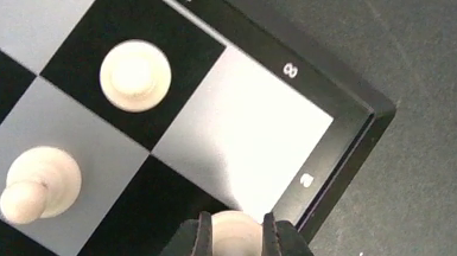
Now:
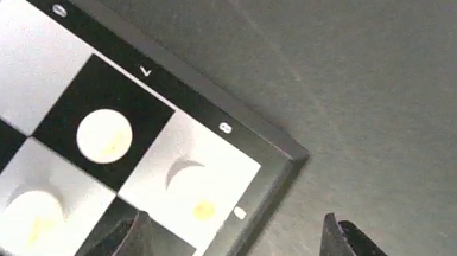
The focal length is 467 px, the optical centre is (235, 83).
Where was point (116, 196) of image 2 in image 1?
[150, 154]
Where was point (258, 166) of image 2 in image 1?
[329, 120]
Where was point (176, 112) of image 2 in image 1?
[227, 47]
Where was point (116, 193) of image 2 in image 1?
[151, 151]
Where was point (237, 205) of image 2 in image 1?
[303, 169]
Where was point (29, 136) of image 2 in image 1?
[37, 75]
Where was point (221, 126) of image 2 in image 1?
[285, 68]
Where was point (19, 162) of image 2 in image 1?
[25, 109]
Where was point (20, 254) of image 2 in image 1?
[28, 225]
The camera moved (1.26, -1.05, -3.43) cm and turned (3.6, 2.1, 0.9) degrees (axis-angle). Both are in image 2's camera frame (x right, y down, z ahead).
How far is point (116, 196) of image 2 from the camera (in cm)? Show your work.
Match in image 1: (150, 154)
Lens distortion: small
Corrected for the turn = (150, 154) rotated by (-3.6, -2.1, -0.9) degrees = (132, 186)
Disparity in x = 132 - 116 = 16 px
Pixels from centre = 132 - 235 = -103 px
Depth = (focal length * move right - pixels from centre * move ahead) / disparity = (467 * 1.26 - (-103) * (-3.43)) / 16 = (588.42 - 353.29) / 16 = 235.13 / 16 = 14.7 cm
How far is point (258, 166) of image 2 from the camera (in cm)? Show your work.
Match in image 1: (329, 120)
Lens distortion: small
Corrected for the turn = (329, 120) rotated by (-3.6, -2.1, -0.9) degrees = (313, 148)
Disparity in x = 313 - 258 = 55 px
Pixels from centre = 313 - 235 = 78 px
Depth = (focal length * move right - pixels from centre * move ahead) / disparity = (467 * 1.26 - 78 * (-3.43)) / 55 = (588.42 - (-267.54)) / 55 = 855.96 / 55 = 15.6 cm
